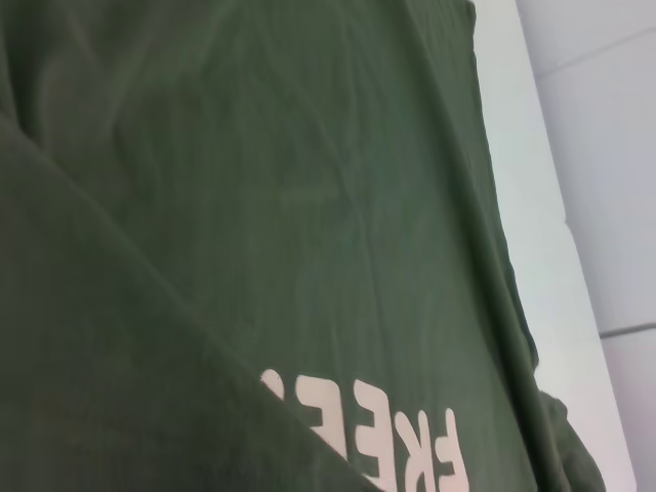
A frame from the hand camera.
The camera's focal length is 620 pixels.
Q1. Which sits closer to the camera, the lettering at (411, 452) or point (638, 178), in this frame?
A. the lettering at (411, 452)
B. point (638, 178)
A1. A

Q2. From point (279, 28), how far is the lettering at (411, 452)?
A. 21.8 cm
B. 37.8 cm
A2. A

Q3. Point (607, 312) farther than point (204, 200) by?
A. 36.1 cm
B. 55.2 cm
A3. B

